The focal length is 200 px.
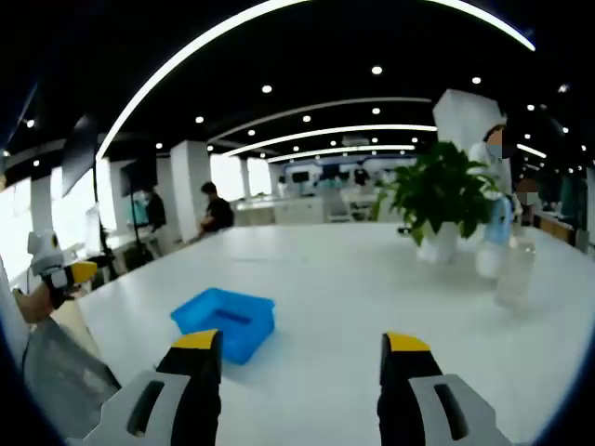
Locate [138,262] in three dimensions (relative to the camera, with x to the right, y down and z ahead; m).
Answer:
(-1.963, 0.306, 1.793)

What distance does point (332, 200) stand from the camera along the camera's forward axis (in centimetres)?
223.4

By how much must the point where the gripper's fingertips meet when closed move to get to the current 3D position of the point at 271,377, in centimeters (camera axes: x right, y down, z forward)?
(-4.3, 12.7, 8.8)

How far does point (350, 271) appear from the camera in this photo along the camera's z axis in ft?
1.708

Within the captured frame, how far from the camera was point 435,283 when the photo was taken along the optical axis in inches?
15.39

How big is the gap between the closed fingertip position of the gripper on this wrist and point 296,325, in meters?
0.220

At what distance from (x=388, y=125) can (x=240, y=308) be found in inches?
191.41

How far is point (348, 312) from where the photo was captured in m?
0.348

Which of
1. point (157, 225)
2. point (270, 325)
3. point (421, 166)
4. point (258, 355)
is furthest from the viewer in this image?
point (157, 225)

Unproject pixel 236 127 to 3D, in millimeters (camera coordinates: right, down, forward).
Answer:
(-1354, -2349, 3582)

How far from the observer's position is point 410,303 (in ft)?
1.117

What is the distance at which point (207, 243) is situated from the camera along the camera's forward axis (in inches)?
35.58

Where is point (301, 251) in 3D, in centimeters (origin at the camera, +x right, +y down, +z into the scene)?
(0.6, 5.1, 71.8)

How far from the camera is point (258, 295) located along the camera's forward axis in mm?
433

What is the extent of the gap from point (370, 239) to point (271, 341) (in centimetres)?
63.9

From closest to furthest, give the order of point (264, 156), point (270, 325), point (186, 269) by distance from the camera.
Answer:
point (270, 325) < point (186, 269) < point (264, 156)

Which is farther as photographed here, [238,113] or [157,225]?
[238,113]

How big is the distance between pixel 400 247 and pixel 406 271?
21.3cm

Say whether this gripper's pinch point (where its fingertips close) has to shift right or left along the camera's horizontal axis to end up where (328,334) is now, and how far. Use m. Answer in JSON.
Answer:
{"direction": "right", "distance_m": 0.043}

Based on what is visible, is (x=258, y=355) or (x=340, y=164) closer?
(x=258, y=355)

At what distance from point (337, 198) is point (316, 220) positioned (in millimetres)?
551

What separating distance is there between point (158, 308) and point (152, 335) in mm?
105

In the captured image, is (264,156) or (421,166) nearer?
(421,166)

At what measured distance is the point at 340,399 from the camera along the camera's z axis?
17.2 cm

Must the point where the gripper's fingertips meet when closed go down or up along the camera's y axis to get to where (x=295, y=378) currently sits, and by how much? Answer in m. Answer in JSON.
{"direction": "down", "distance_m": 0.125}

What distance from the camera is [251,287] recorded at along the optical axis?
0.471m

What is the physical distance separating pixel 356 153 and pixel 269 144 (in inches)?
88.47
